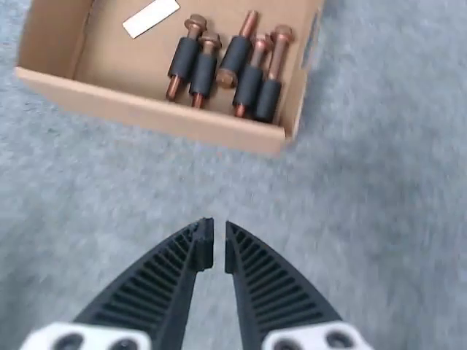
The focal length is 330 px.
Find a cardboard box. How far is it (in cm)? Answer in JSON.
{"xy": [78, 57], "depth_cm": 28.4}
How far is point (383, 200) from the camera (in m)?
0.275
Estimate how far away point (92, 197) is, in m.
0.271
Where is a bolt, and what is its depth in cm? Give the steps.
Pixel: (282, 36)
Opposite edges: (279, 77), (284, 25)
Span in the image = sqrt((284 - 279)^2 + (77 - 25)^2) = 52 px
Real span: about 4.5 cm
Distance from the camera = focal length * real span / span in the image = 330 * 4.5 / 52 = 28.6 cm
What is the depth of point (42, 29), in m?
0.239
